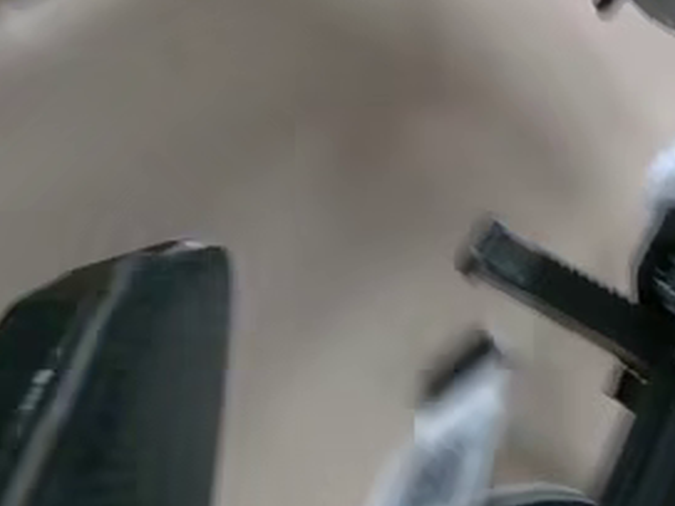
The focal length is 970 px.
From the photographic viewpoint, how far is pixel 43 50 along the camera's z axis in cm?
24.1

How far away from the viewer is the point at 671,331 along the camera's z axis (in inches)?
6.83

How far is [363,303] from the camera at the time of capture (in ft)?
0.747

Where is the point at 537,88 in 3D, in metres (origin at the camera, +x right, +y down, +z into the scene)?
(0.063, -0.052, 0.295)

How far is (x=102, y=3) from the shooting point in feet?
0.838

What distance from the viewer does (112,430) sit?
0.227 ft

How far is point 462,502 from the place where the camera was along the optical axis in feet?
0.551

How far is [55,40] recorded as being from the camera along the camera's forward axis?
244mm

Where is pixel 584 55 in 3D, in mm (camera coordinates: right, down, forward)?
(82, -66, 312)

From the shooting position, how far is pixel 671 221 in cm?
17.9

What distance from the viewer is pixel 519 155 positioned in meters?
0.275
